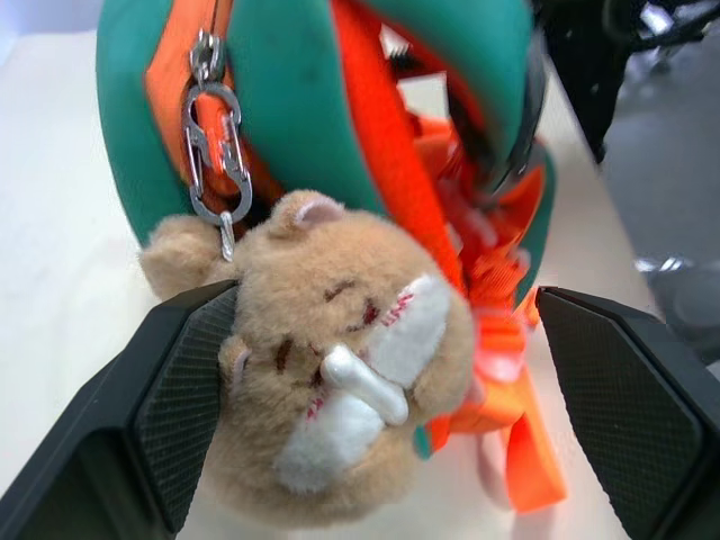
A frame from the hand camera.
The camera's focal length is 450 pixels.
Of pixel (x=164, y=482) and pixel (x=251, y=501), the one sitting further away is pixel (x=251, y=501).
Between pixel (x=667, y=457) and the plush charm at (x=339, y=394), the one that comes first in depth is pixel (x=667, y=457).
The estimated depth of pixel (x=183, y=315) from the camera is 7 cm.
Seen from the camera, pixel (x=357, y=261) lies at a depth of 9 cm.
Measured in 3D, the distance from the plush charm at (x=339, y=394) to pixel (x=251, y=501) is 3 cm.
